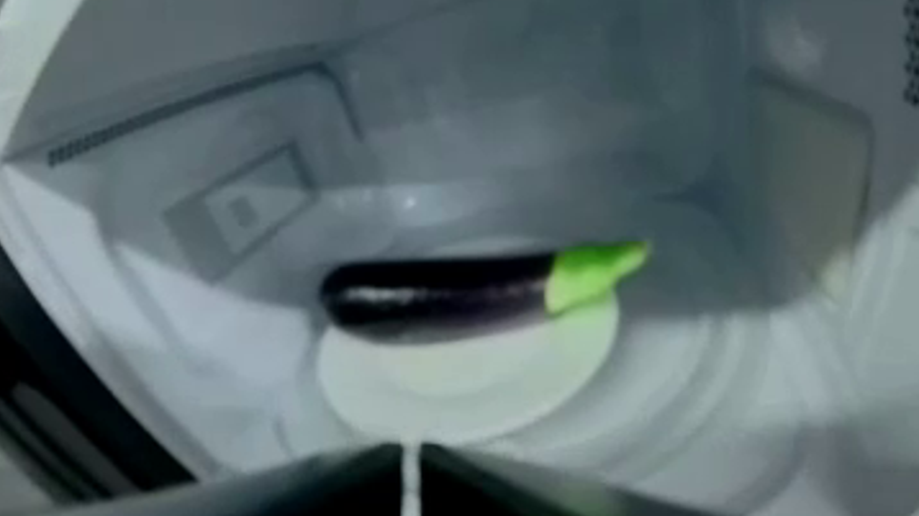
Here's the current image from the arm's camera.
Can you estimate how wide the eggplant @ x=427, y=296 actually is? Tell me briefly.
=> The eggplant @ x=427, y=296: about 32 mm.
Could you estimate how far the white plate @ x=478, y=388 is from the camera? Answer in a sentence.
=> The camera is 164 mm from the white plate @ x=478, y=388.
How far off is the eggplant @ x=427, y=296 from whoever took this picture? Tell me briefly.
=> Maybe 178 mm.
